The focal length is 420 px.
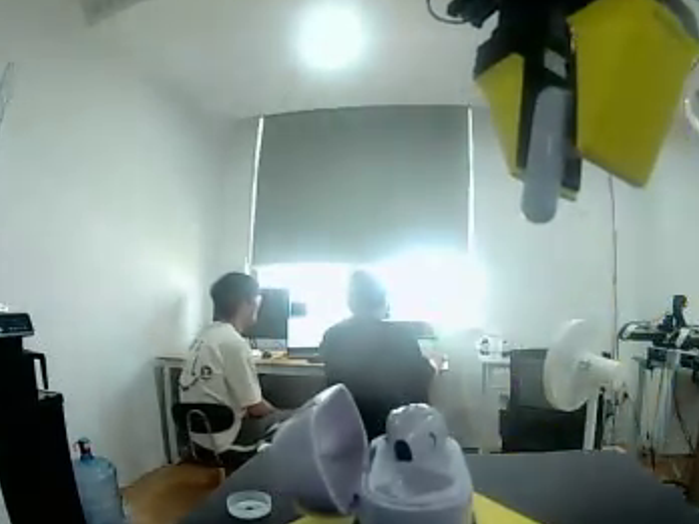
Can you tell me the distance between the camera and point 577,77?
7.3 cm

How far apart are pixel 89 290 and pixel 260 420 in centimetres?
114.2

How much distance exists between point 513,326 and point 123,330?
2435 millimetres

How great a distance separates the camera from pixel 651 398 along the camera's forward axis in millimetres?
1879

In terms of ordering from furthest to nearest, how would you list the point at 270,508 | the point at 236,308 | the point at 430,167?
the point at 430,167 > the point at 236,308 > the point at 270,508

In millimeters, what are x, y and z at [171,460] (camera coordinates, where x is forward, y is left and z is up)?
(2322, 1185, -1197)

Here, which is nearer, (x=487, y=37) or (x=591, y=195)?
(x=487, y=37)

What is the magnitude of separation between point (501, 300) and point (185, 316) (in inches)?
84.18

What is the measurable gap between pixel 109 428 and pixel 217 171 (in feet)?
6.677

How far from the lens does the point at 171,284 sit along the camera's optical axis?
260.9 centimetres

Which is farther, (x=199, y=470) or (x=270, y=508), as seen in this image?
(x=199, y=470)

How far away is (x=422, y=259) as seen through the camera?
111.71 inches

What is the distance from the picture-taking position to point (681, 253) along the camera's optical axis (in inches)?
93.24

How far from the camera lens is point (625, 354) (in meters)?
2.315

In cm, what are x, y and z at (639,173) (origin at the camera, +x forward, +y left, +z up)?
(7.0, -5.7, 2.1)

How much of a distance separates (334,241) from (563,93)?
291.6 cm

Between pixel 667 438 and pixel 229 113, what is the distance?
3701mm

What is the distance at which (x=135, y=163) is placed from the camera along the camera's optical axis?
7.468ft

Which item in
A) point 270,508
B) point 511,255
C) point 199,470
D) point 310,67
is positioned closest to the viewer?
point 270,508

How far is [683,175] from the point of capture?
241.5cm

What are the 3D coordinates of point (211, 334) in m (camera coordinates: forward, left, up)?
(1.821, 0.626, -0.304)

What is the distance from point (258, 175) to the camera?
3.209 metres
